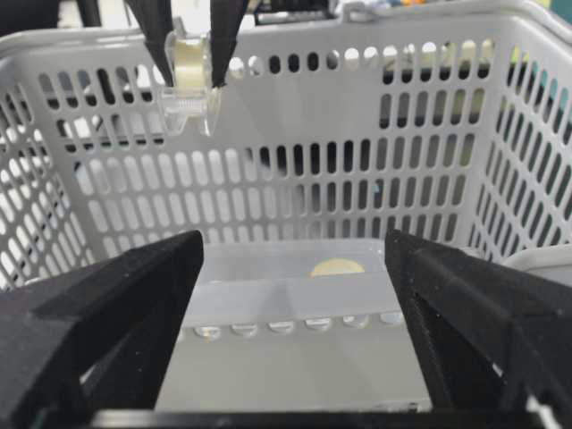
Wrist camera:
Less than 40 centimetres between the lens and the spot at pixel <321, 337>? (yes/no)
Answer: yes
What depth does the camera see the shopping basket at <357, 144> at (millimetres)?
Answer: 499 millimetres
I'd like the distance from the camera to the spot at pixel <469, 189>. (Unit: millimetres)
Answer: 515 millimetres
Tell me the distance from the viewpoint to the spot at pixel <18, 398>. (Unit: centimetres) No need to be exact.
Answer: 8 centimetres
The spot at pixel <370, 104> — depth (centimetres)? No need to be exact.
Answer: 48 centimetres
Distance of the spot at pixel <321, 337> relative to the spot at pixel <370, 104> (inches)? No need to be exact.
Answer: 10 inches
